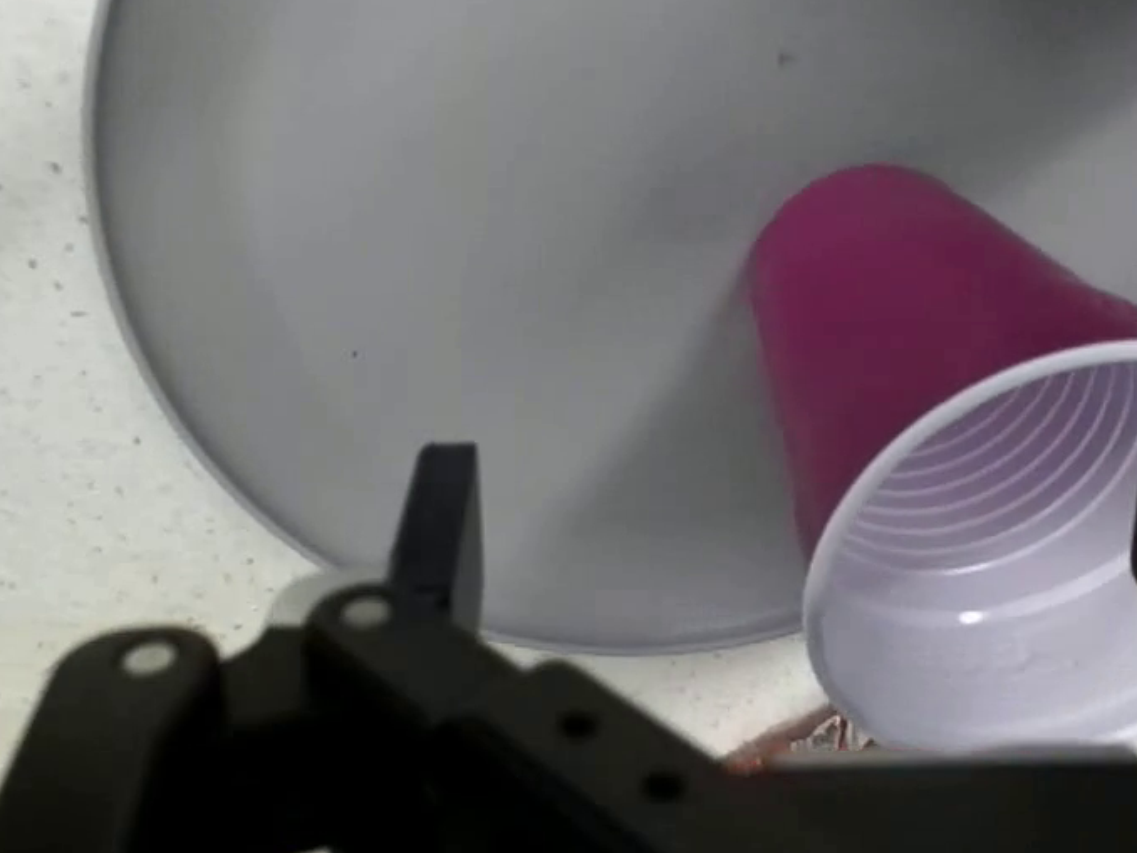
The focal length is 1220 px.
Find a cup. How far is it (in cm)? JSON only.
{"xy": [981, 381], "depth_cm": 19.2}
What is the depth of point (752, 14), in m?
0.278
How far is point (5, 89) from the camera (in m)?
0.277
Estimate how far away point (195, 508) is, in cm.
33.6
